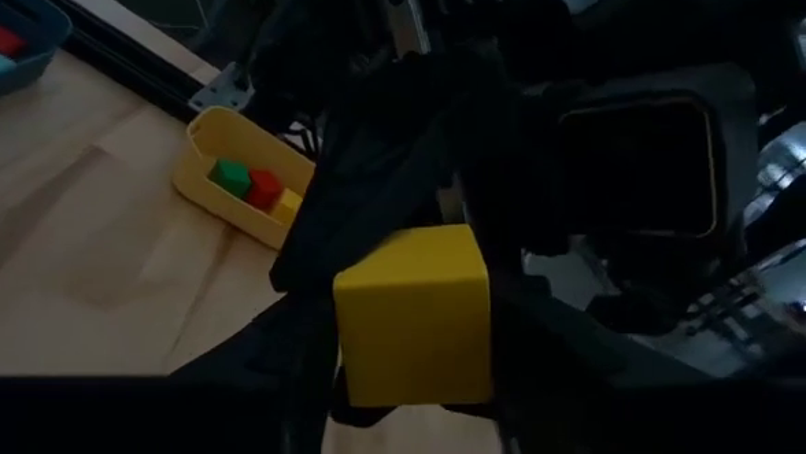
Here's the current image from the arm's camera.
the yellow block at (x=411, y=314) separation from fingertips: 25 millimeters.
